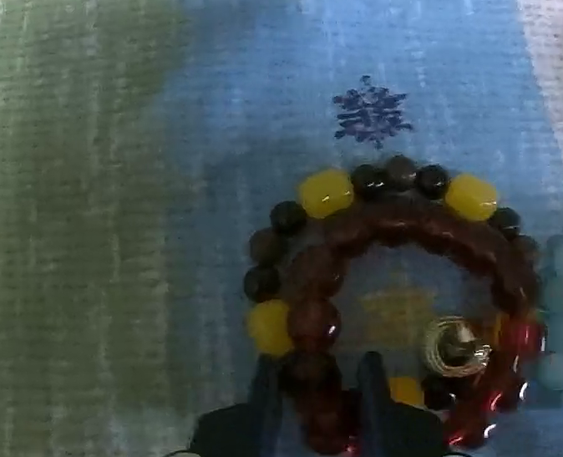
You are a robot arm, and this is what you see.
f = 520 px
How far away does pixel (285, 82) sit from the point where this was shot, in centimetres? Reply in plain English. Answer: Relative to the camera, pixel (285, 82) sits at a depth of 14.6 cm.
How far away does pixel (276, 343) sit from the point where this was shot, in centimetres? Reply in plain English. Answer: The distance between the lens and pixel (276, 343) is 12.5 cm.
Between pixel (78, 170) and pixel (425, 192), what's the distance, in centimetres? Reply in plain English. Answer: Pixel (425, 192) lies at a distance from pixel (78, 170) of about 9.7 cm.
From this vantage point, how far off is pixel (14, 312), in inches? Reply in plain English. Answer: Along the camera's viewing axis, pixel (14, 312) is 4.9 in out.
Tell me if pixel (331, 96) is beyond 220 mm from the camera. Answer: No.
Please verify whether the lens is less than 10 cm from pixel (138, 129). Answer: No.
